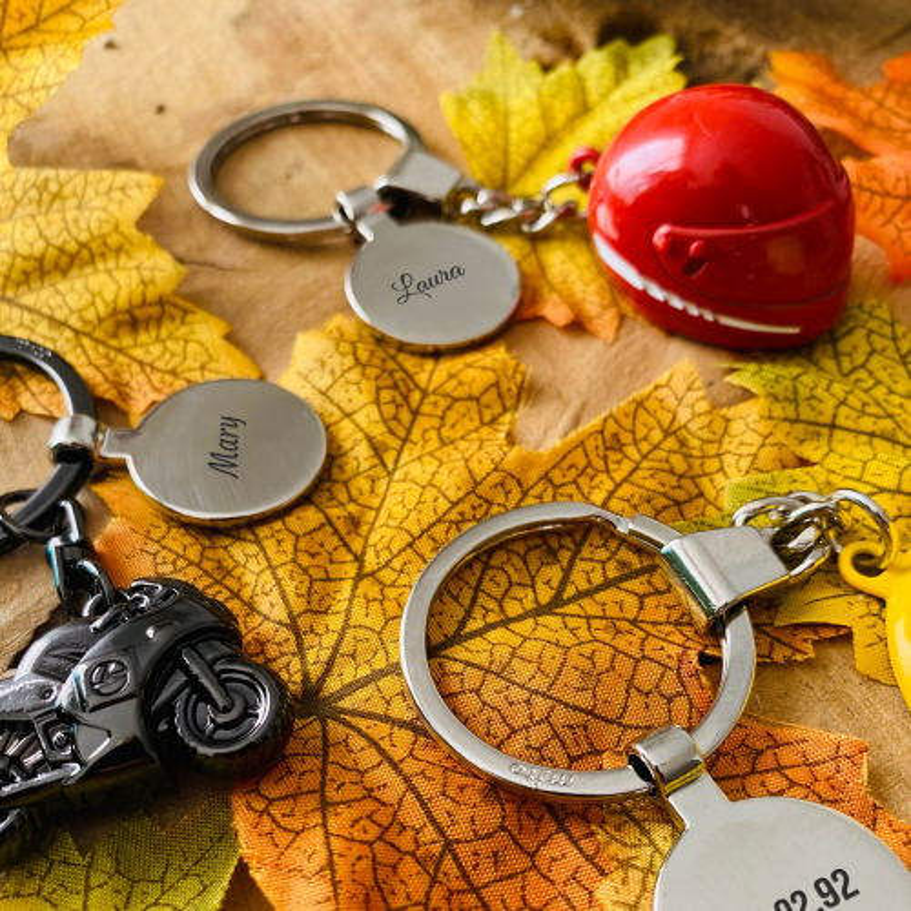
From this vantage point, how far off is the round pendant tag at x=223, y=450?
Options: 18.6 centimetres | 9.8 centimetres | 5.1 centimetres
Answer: 18.6 centimetres
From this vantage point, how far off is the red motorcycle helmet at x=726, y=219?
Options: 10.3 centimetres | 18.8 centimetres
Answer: 18.8 centimetres
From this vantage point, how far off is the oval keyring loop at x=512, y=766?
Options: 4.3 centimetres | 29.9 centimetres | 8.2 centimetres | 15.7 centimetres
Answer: 15.7 centimetres
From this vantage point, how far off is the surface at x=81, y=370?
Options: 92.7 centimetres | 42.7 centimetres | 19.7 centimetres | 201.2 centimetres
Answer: 19.7 centimetres
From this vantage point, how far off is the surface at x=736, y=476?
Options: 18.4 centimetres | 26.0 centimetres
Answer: 18.4 centimetres
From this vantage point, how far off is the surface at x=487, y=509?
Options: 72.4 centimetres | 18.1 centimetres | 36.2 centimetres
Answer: 18.1 centimetres
